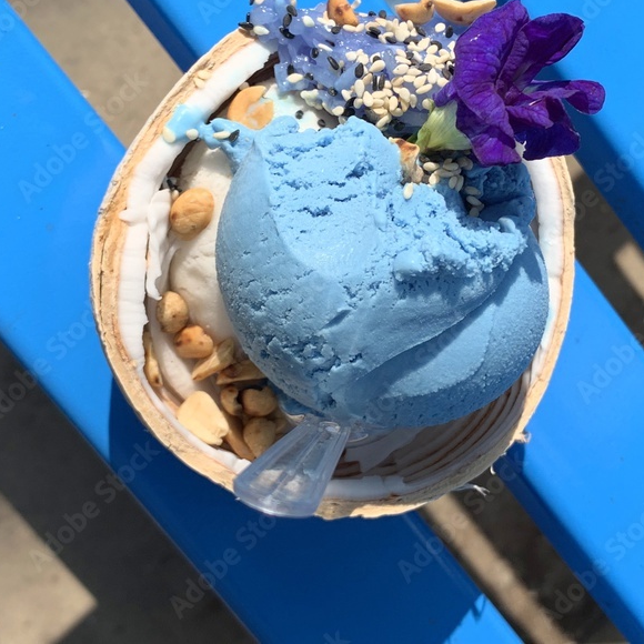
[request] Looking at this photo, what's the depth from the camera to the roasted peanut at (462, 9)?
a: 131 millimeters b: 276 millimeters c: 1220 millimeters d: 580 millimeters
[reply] b
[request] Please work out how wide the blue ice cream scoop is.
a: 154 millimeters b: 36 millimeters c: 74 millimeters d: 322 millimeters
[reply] c
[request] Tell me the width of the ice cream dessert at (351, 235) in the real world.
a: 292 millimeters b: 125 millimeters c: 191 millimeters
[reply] b
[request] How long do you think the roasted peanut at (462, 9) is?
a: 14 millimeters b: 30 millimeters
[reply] a
